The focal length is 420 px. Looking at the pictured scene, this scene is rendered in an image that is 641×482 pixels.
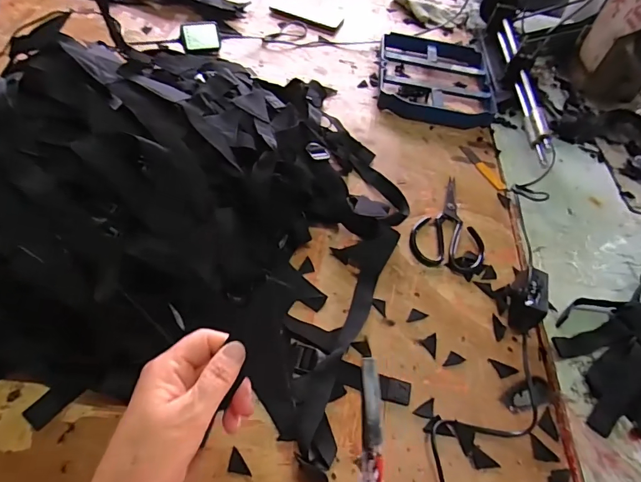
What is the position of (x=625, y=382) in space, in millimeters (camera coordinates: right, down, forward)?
(352, 163, 485)

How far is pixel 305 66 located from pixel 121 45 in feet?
1.088

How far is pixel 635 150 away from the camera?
771 millimetres

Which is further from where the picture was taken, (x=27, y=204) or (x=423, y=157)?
(x=423, y=157)

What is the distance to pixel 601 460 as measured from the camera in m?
0.440

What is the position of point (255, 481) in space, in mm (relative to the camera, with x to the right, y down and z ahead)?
(-62, 232, 406)

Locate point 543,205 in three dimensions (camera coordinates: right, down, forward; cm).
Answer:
(35.4, -5.7, 66.7)

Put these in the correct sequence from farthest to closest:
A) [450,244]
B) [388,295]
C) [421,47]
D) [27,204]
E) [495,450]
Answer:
[421,47], [450,244], [388,295], [495,450], [27,204]

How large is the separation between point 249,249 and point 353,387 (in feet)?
0.638

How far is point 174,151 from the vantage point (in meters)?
0.444

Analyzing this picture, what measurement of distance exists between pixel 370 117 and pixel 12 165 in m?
0.543

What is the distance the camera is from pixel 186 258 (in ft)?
1.464

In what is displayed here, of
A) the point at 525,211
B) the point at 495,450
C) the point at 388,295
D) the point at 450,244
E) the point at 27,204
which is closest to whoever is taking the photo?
the point at 27,204

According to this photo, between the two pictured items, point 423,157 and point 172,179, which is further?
point 423,157

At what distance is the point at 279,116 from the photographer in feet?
1.930

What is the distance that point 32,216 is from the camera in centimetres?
38.8

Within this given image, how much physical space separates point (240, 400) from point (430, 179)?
49.3 centimetres

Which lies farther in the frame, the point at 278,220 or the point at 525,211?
the point at 525,211

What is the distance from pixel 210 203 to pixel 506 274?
0.406 meters

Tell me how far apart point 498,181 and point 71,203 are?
60.9 cm

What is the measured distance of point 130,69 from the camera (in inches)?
18.05

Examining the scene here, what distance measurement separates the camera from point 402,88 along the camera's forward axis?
811mm

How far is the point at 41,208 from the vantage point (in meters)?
0.392
